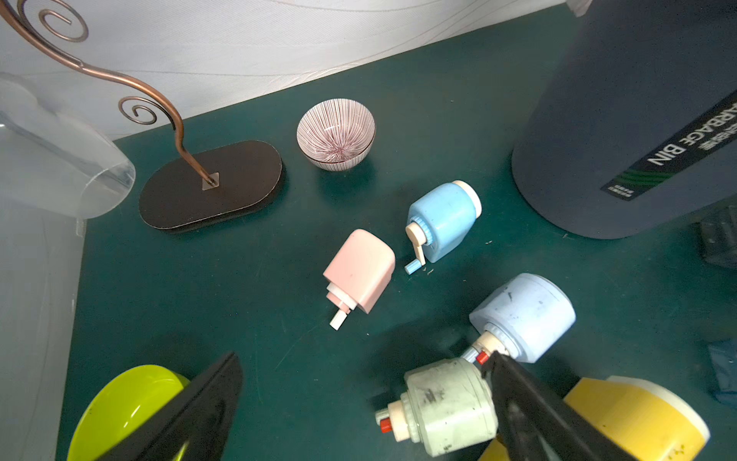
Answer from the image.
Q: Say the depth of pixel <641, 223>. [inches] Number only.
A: 11.0
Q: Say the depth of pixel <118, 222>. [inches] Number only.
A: 15.6
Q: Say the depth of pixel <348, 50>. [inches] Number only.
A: 19.1
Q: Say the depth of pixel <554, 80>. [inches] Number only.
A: 10.8
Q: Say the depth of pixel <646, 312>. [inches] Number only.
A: 11.5
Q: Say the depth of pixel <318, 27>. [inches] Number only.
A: 17.3
